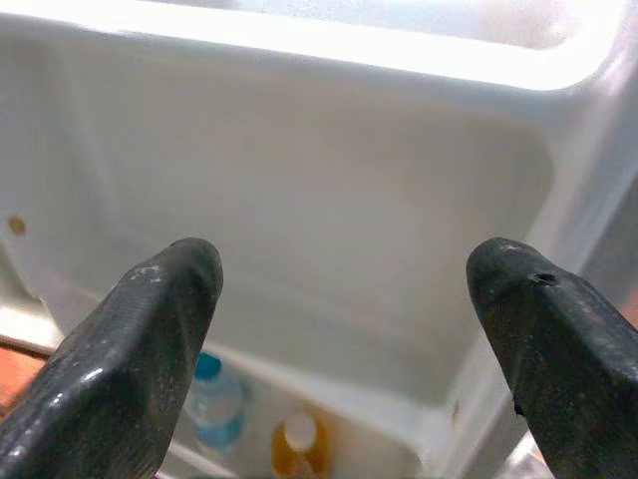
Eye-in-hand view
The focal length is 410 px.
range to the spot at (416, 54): 140 millimeters.
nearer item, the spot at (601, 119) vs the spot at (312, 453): The spot at (601, 119).
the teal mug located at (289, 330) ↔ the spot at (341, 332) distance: Not in this picture.
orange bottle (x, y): (295, 446)
